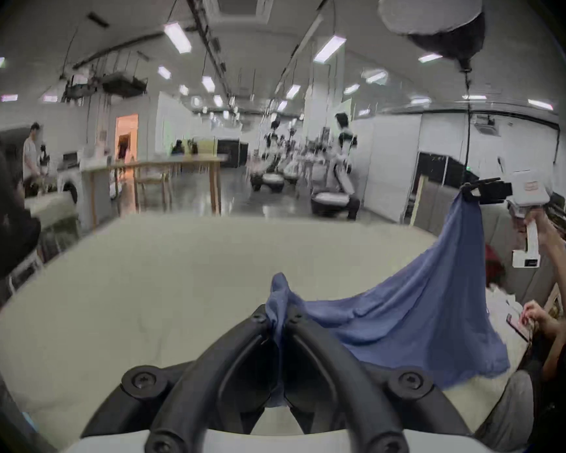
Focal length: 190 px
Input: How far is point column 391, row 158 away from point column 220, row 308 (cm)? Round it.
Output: 322
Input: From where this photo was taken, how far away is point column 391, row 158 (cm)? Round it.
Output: 259
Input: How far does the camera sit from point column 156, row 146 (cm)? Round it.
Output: 513
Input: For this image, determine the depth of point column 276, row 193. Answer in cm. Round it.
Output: 387
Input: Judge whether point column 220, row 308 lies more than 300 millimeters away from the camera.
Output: Yep
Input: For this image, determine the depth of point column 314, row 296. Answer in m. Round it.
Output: 0.48
